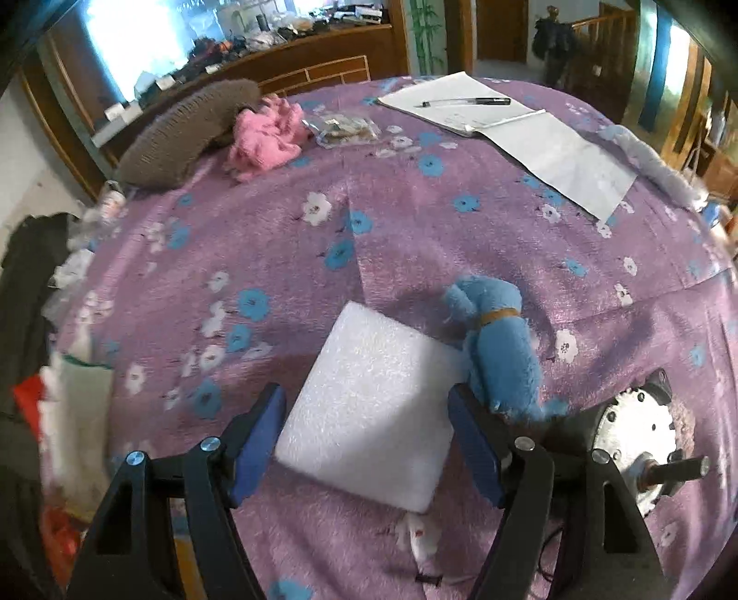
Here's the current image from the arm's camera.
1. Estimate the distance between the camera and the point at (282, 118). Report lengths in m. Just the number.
0.285
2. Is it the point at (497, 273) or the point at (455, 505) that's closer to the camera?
point at (455, 505)
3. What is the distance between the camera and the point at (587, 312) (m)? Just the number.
0.141
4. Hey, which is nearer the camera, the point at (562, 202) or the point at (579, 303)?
point at (579, 303)
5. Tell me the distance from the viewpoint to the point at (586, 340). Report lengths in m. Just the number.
0.133
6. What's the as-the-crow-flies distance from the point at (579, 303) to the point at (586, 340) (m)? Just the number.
0.025
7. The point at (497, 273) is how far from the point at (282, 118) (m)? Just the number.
0.311
